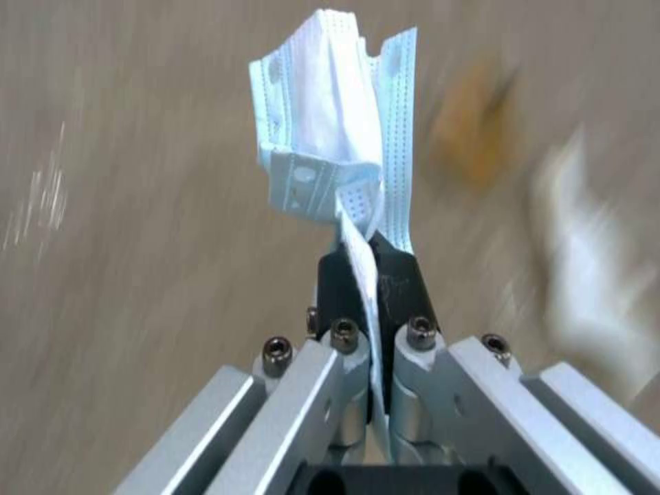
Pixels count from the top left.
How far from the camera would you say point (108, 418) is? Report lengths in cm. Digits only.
28.7

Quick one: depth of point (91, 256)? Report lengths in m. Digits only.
0.343

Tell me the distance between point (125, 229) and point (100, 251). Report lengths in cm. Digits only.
2.8

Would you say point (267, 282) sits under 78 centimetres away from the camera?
Yes

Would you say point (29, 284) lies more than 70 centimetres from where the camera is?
No

